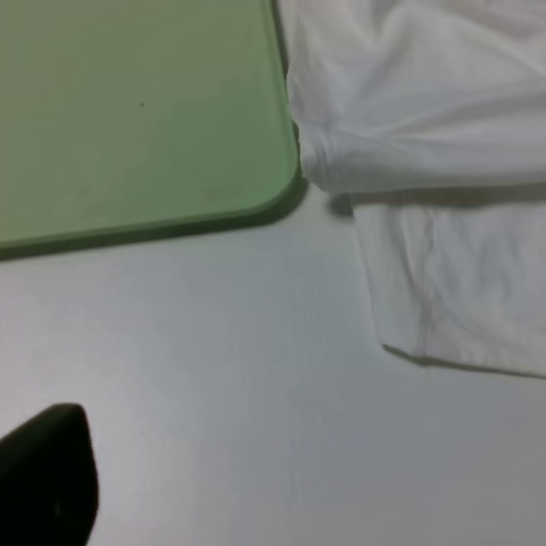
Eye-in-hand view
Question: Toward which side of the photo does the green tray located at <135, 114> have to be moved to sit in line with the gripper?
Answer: right

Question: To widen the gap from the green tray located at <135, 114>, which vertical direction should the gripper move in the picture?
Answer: down

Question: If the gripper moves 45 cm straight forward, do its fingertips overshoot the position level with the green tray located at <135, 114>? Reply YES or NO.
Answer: YES

